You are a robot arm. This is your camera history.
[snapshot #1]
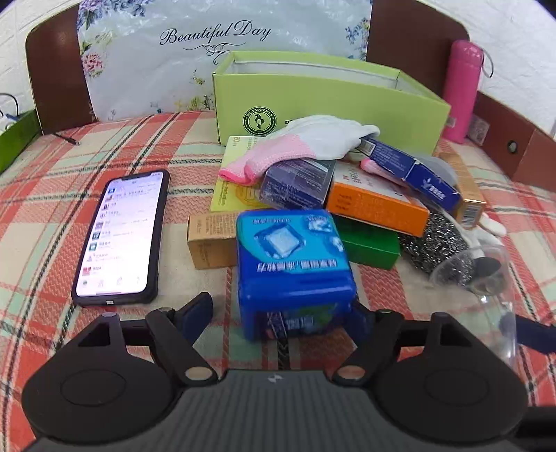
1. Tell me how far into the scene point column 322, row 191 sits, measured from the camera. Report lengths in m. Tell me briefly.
Around 0.159 meters.
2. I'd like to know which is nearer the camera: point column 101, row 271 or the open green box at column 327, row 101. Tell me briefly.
Closer: point column 101, row 271
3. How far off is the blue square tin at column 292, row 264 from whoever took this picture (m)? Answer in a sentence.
The camera is 0.119 meters from the blue square tin at column 292, row 264.
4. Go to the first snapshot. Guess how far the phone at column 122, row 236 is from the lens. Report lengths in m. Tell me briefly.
Maybe 0.182 meters.
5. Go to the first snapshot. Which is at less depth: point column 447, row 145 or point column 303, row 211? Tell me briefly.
Going with point column 303, row 211.
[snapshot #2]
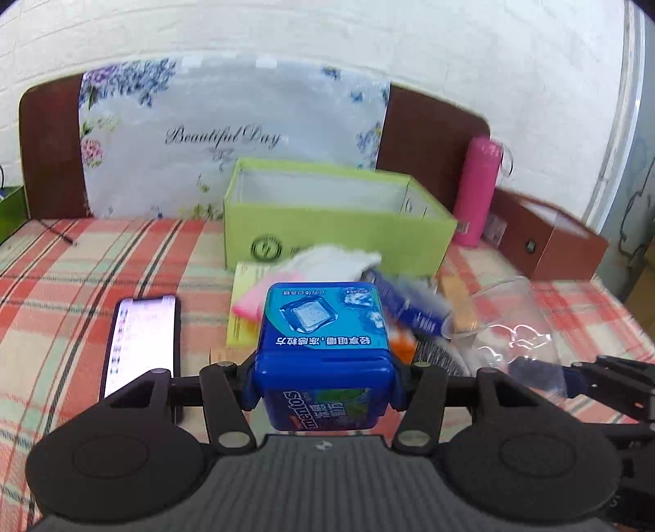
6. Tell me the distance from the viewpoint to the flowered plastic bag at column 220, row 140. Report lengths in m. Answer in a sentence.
The camera is 0.398 meters from the flowered plastic bag at column 220, row 140.
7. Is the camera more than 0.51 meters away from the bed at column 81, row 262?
Nope
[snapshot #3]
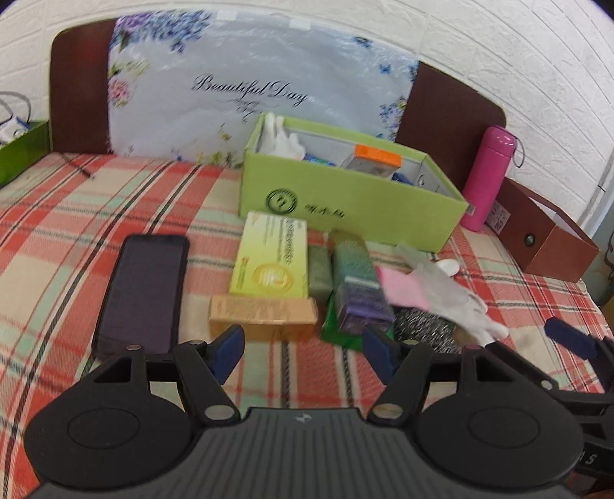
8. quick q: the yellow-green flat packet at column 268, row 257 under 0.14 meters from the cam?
Nope
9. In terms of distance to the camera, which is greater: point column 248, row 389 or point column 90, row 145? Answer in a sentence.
It would be point column 90, row 145.
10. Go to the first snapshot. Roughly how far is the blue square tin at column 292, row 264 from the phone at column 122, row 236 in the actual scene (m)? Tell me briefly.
~0.146 meters
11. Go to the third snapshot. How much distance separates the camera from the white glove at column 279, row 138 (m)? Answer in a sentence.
That's 0.372 meters.
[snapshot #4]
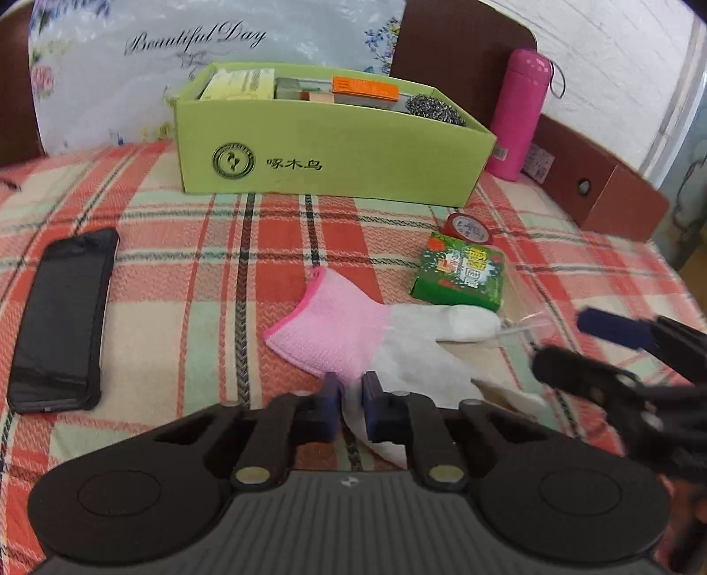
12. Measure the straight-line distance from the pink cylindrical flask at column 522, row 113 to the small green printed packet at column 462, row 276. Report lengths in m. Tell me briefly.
Just about 0.306 meters.
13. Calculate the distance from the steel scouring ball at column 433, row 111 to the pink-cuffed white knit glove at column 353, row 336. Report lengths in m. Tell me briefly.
0.257 meters
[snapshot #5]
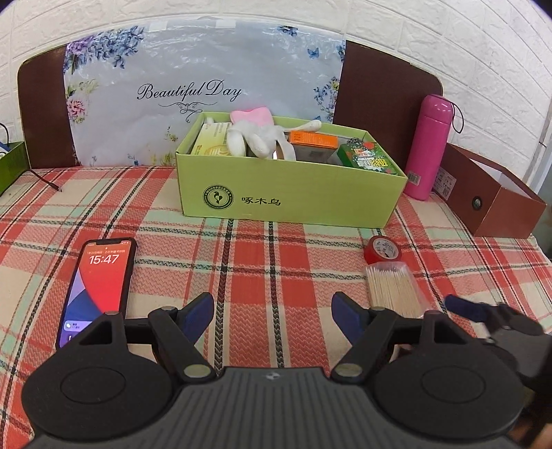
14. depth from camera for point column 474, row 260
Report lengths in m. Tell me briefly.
Roughly 0.321 meters from the viewpoint.
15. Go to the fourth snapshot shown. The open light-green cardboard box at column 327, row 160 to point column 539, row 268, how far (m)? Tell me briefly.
Close to 0.231 meters.
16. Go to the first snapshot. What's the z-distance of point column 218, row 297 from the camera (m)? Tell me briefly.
Maybe 0.162 meters.
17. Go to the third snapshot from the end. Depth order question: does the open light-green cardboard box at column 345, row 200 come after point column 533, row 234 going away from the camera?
Nope
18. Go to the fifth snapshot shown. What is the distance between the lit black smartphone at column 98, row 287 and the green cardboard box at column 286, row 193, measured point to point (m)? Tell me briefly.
~0.232 meters
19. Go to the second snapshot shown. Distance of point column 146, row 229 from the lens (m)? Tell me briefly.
0.394 meters or so.
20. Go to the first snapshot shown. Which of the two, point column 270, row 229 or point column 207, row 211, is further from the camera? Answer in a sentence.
It's point column 207, row 211.
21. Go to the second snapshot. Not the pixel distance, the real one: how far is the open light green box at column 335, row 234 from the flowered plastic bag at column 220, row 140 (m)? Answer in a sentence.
That's roughly 0.234 meters.
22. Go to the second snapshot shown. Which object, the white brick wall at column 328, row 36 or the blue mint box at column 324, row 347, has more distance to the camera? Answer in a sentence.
I'd go with the white brick wall.
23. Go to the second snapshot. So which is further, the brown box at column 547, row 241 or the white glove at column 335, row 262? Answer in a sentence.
The brown box is deeper.
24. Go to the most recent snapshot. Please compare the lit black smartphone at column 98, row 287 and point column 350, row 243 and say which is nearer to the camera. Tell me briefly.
The lit black smartphone at column 98, row 287, it seems.
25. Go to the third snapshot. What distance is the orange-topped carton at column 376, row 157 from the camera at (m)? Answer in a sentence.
That's 0.349 meters.
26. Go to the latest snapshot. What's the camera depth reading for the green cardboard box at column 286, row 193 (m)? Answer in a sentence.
I'd say 0.298 meters.
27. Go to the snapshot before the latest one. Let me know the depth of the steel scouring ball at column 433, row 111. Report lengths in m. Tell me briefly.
0.294 meters.
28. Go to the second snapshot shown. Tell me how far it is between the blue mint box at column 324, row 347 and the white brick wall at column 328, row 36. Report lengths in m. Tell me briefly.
About 0.451 meters, straight-line.
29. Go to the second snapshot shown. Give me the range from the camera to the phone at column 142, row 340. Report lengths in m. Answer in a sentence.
The depth is 0.238 meters.
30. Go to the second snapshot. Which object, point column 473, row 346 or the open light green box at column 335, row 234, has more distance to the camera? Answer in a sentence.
The open light green box at column 335, row 234 is more distant.
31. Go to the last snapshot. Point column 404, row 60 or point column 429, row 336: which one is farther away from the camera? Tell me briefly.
Probably point column 404, row 60.
